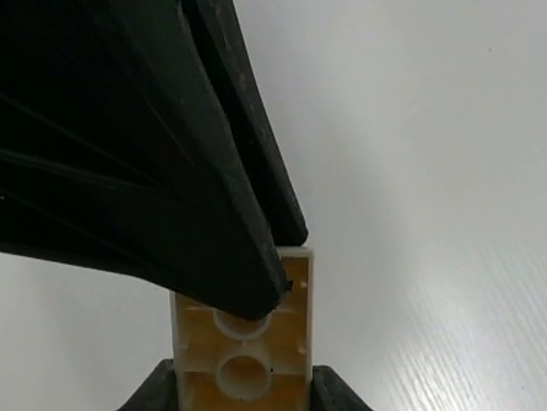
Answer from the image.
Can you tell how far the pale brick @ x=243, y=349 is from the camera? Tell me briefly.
From the viewpoint of this photo, the pale brick @ x=243, y=349 is 12.9 cm away.
